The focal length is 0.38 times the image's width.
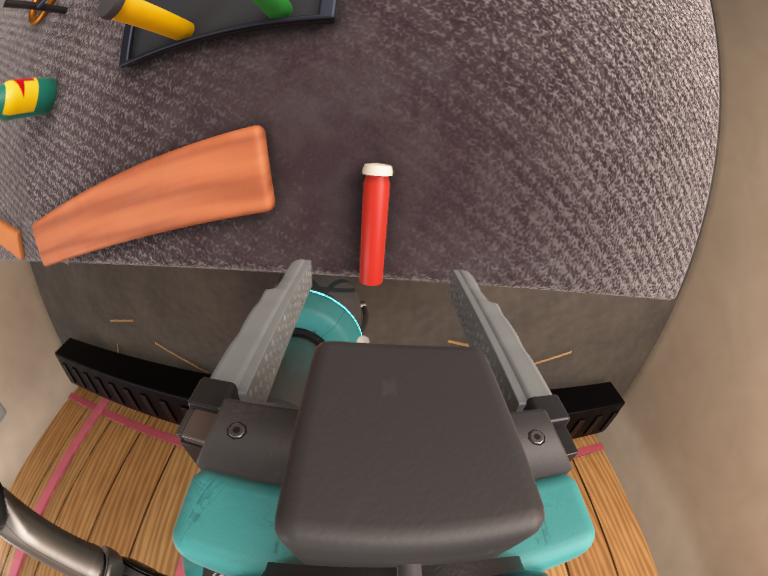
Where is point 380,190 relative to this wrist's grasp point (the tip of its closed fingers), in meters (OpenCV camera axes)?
(-0.001, -0.073, 0.060)

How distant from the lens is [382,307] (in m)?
1.219

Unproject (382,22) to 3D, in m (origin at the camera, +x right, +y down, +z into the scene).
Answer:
(-0.001, -0.225, 0.177)

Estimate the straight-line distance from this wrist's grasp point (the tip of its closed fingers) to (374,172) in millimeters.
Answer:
99

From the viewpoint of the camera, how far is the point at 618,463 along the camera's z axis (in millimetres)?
1488

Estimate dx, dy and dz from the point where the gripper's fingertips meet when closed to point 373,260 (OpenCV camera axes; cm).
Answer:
(-0.8, -1.8, 8.9)

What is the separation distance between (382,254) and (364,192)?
0.189ft

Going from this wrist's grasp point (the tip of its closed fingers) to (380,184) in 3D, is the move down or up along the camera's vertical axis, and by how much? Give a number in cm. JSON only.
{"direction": "up", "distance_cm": 7.7}

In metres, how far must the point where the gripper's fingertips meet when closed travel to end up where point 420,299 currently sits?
1.048

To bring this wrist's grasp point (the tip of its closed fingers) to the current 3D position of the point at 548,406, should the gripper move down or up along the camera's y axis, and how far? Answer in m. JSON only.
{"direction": "down", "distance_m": 0.042}

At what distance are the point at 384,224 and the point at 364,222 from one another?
17 millimetres

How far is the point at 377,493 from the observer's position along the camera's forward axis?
0.026 metres

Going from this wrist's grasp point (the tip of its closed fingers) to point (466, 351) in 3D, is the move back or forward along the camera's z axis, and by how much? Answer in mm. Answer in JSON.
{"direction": "back", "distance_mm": 119}

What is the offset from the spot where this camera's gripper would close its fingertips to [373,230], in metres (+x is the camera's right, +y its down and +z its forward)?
(-0.007, -0.042, 0.075)

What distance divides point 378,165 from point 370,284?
0.107 m

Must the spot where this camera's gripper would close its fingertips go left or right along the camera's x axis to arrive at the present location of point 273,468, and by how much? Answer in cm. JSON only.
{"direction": "left", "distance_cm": 2.0}

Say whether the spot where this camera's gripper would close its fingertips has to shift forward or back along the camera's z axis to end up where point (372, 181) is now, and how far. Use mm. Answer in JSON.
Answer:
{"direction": "forward", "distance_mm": 57}

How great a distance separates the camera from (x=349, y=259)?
0.280 m

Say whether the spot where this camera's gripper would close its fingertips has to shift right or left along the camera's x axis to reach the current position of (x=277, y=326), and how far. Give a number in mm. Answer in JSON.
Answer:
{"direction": "left", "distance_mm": 39}

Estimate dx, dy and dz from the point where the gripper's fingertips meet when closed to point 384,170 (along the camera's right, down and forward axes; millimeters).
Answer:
(2, -87, 51)
